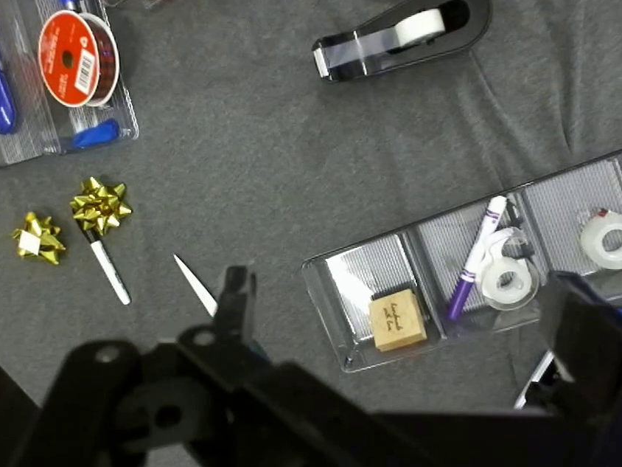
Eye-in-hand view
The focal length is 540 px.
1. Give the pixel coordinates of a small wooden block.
397,320
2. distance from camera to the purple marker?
Roughly 56.9 centimetres from the viewpoint.
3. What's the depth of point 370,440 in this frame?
Roughly 7.9 centimetres from the viewpoint.
